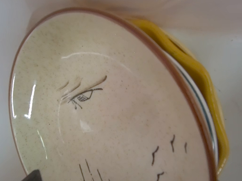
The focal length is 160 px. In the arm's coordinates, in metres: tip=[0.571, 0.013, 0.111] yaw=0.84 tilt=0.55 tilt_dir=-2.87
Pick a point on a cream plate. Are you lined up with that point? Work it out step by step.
Cream plate: pixel (111, 126)
Where the gripper would land: (129, 159)
Error right in the image ≈ -0.019 m
Error up in the image ≈ 0.017 m
Image right, in the arm's axes = (cos(yaw), sin(yaw)) = (cos(0.84), sin(0.84)) = (0.667, 0.745)
Image up, in the arm's axes = (-sin(yaw), cos(yaw)) = (-0.745, 0.667)
Move = error right × image right + error up × image up = -0.019 × (0.667, 0.745) + 0.017 × (-0.745, 0.667) = (-0.025, -0.003) m
Target = tip + move = (0.571, 0.013) + (-0.025, -0.003) = (0.546, 0.010) m
Distance to move = √((-0.025)² + (-0.003)²) = 0.025 m
Lined up (within 0.02 m)? 0.025 ≥ 0.02, so no
